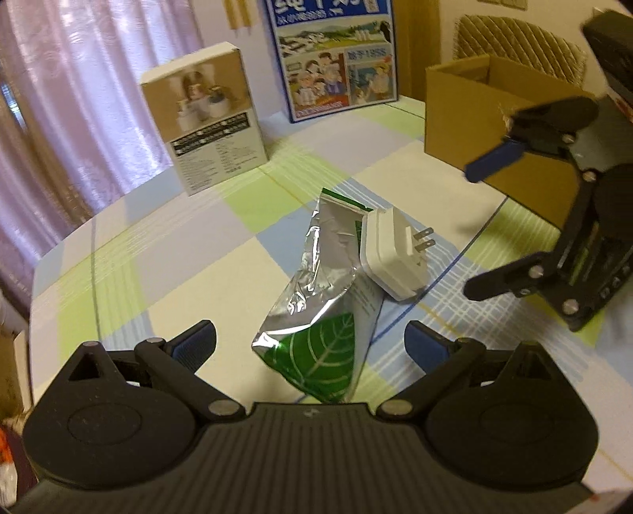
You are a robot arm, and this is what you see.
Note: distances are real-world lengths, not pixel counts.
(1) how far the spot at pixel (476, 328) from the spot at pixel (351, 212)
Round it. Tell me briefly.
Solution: About 15 centimeters, straight-line.
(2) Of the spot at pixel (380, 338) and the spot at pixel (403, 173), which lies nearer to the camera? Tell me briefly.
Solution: The spot at pixel (380, 338), by the look of it.
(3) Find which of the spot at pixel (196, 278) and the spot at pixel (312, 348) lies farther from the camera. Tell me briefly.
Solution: I think the spot at pixel (196, 278).
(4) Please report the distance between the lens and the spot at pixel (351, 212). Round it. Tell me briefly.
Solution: Estimated at 27 centimeters.
